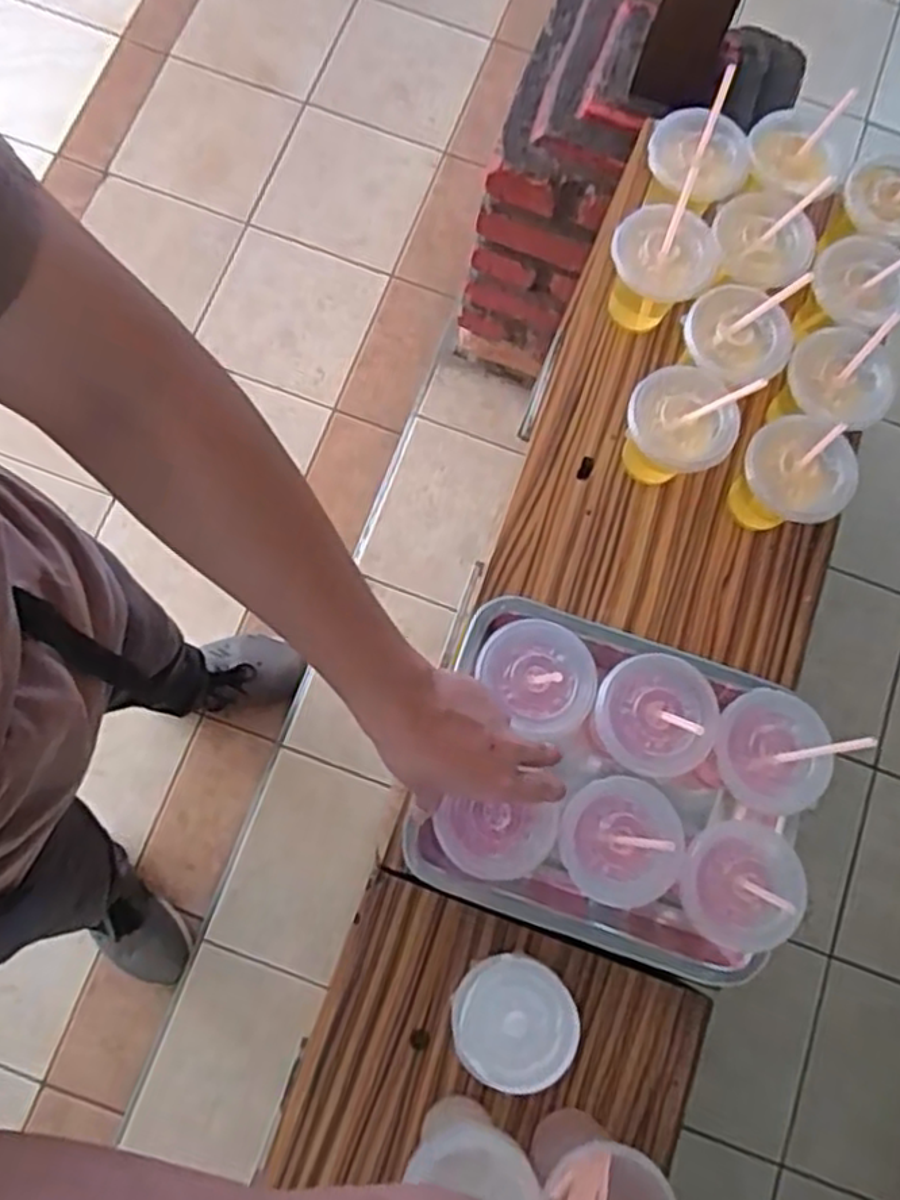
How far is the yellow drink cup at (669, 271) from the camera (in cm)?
77.5
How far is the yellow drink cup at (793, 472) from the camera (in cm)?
73.5
